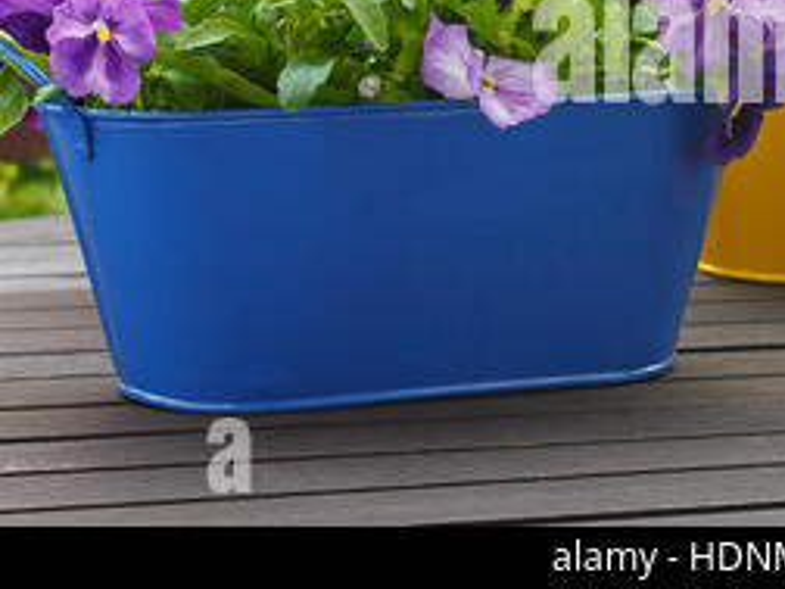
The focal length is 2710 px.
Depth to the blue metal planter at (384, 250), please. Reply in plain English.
Approximately 99.2 cm.
